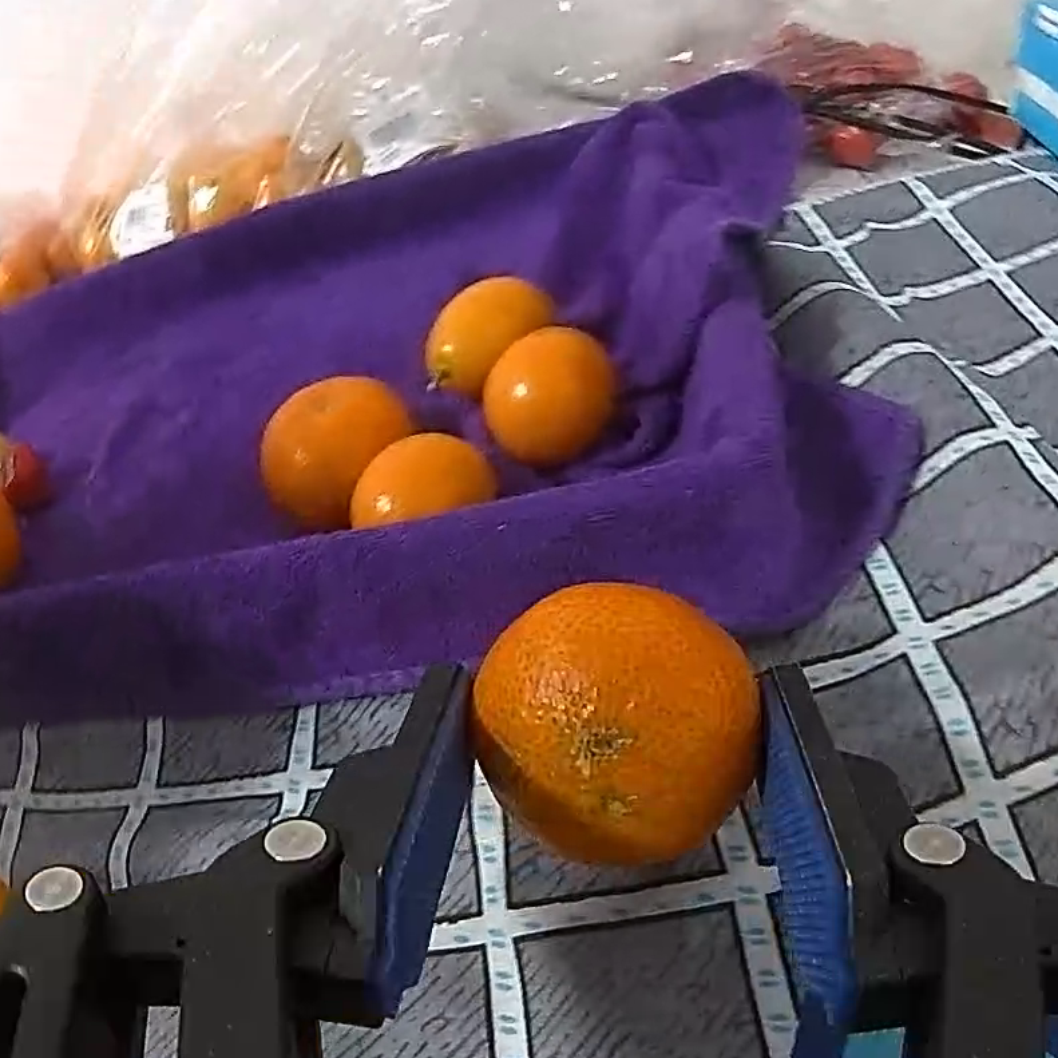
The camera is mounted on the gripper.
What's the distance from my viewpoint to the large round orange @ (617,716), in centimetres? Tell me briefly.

Looking through the camera, the large round orange @ (617,716) is about 10.0 centimetres away.

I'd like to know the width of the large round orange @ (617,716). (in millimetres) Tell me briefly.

The large round orange @ (617,716) measures 38 millimetres across.

